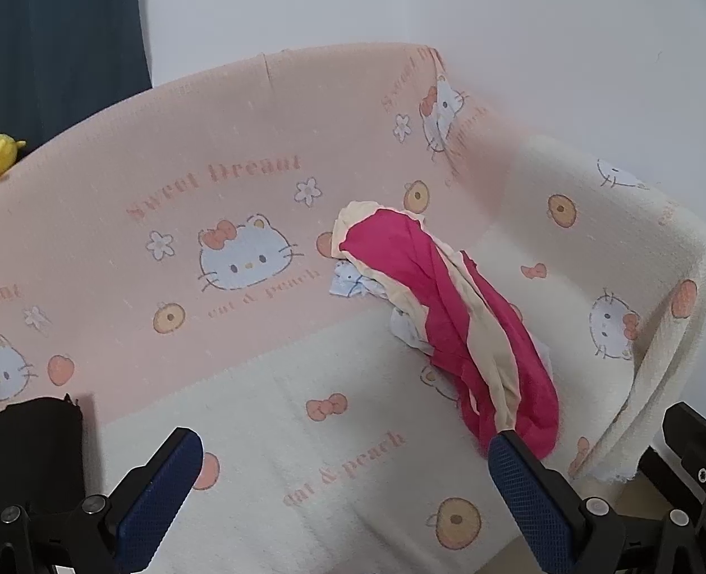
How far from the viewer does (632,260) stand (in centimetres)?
40.7

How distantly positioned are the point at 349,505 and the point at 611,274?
520mm

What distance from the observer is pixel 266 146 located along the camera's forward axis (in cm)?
55.2

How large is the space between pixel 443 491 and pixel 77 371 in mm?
609

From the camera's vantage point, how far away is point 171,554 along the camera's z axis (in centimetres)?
27.6

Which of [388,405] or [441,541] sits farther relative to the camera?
[388,405]

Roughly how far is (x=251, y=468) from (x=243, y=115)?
0.534 meters

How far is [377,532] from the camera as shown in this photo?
0.302 meters

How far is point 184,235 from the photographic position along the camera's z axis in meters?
0.534

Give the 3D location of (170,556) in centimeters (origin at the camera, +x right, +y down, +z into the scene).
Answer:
(-21.9, 31.5, 27.3)

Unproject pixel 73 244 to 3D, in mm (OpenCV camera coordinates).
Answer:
(-456, -85, 428)

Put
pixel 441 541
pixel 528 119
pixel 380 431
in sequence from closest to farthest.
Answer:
1. pixel 441 541
2. pixel 380 431
3. pixel 528 119

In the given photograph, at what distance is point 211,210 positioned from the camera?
1.783ft

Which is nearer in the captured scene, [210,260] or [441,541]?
[441,541]

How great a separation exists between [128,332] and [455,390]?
53.7 cm

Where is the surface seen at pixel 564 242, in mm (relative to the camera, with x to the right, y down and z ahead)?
(362, -85, 510)

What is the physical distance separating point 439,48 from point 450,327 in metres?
0.651

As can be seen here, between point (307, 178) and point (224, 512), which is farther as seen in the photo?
point (307, 178)

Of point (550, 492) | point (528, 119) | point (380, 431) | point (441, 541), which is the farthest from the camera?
point (528, 119)

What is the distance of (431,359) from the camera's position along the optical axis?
1.533 feet

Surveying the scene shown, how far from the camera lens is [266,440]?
0.394 m

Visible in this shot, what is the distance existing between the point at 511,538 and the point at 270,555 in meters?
0.271

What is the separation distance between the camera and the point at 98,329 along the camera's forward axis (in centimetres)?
48.6
